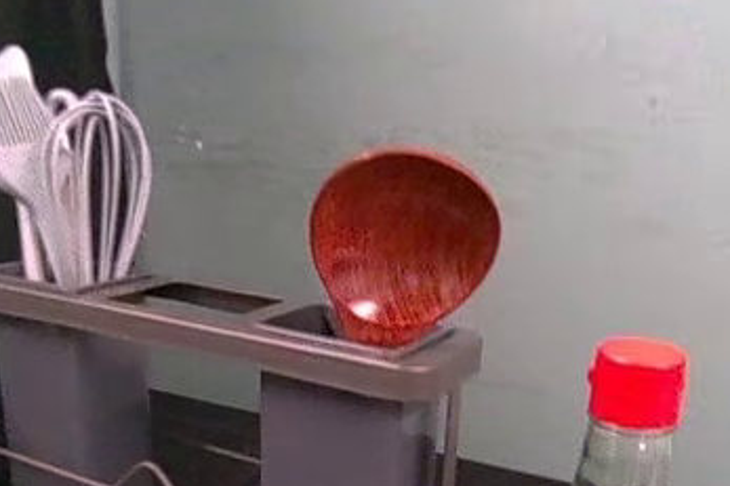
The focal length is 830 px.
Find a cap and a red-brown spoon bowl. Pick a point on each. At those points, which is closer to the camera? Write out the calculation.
Cap: pixel (638, 373), depth ≈ 23.5 cm
Red-brown spoon bowl: pixel (404, 224), depth ≈ 27.3 cm
Comparison: 23.5 < 27.3
Closer: cap
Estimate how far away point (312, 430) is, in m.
0.307
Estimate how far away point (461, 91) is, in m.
0.822
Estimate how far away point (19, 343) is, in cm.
37.4
